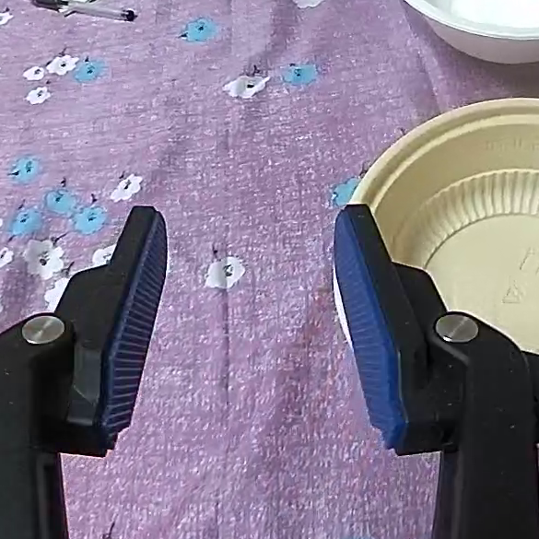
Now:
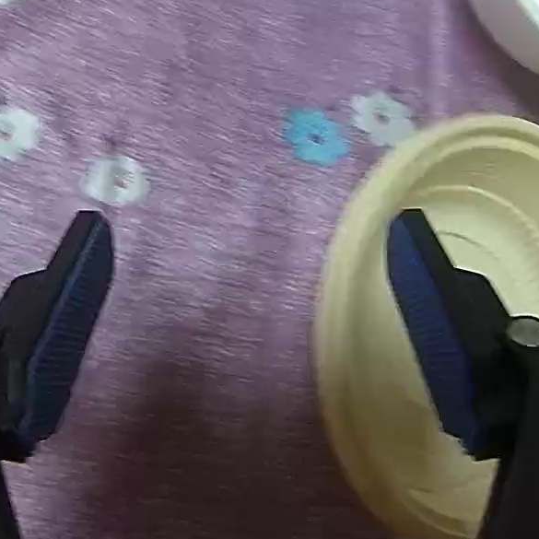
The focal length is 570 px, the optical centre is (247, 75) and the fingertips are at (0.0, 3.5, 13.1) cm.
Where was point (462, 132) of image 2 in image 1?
[421, 136]
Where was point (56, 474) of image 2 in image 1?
[214, 466]
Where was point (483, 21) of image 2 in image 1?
[467, 52]
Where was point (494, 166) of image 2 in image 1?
[489, 147]
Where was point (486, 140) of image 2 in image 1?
[451, 133]
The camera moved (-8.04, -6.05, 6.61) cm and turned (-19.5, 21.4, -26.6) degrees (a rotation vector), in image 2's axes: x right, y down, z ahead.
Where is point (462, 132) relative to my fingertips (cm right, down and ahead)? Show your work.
Match in image 1: (421, 136)
Lens distortion: large, but it mostly cancels out here
Without the rotation = (421, 136) rotated by (19.5, -21.4, 26.6) degrees = (209, -33)
Shift in x = 209 - 462 = -253 px
Pixels from centre = 209 - 247 = -38 px
Depth = (focal length · move right - pixels from centre · move ahead) / shift = (570 · (-8.04) - (-38) · 6.61) / (-253) = (-4582.8 - (-251.18)) / (-253) = -4331.62 / (-253) = 17.1 cm
Right of the camera ≈ 6.8 cm
Down from the camera ≈ 1.8 cm
Offset = (right, down, depth) - fingertips = (6.8, 1.8, 17.1) - (0.0, 3.5, 13.1) = (6.8, -1.7, 4.0) cm
If I closed now, would that point be between the fingertips? no
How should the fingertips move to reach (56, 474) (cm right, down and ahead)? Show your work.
Match in image 1: (214, 466)
Lens distortion: large, but it mostly cancels out here
Without the rotation = (214, 466) rotated by (19.5, -21.4, 26.6) degrees = (-121, 164)
Shift in y = 164 - 474 = -310 px
Pixels from centre = 164 - 75 = 89 px
Depth = (focal length · move down - pixels from centre · move ahead) / shift = (570 · (-6.05) - 89 · 6.61) / (-310) = (-3448.5 - 588.29) / (-310) = -4036.79 / (-310) = 13.0 cm
Right of the camera ≈ -5.6 cm
Down from the camera ≈ 11.8 cm
Offset = (right, down, depth) - fingertips = (-5.6, 11.8, 13.0) - (0.0, 3.5, 13.1) = (-5.6, 8.3, -0.1) cm
If I closed now, would that point be between the fingertips? no
